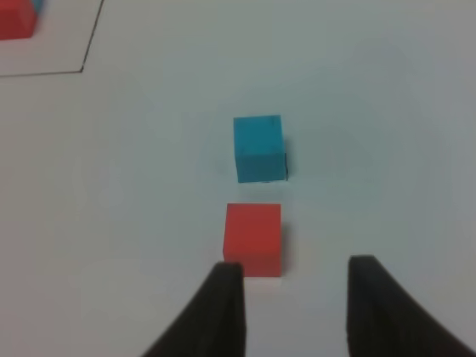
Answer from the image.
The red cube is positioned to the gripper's left.
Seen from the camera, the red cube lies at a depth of 36.6 cm.
